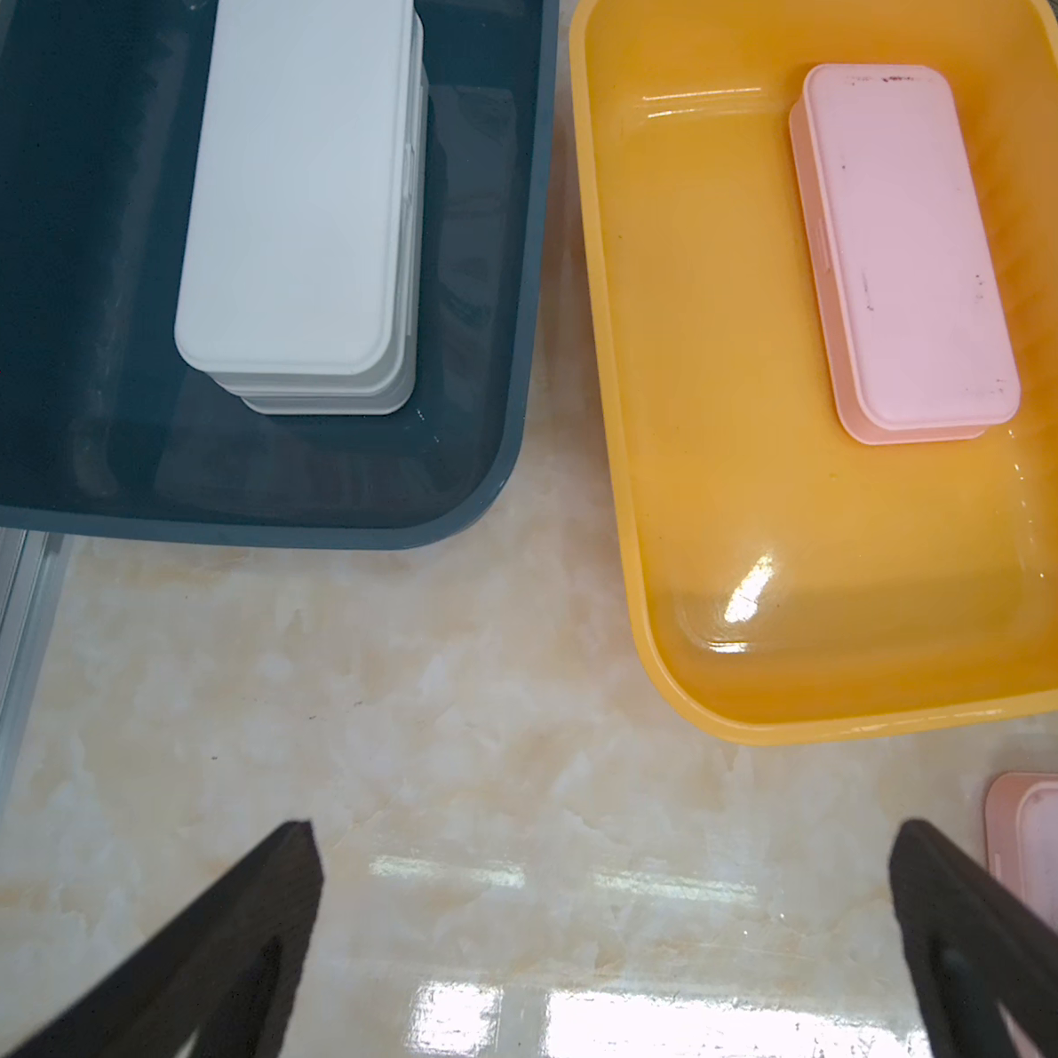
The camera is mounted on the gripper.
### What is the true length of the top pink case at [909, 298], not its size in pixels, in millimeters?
202 mm

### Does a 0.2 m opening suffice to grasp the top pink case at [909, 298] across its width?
yes

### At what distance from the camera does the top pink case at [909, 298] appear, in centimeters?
30.7 cm

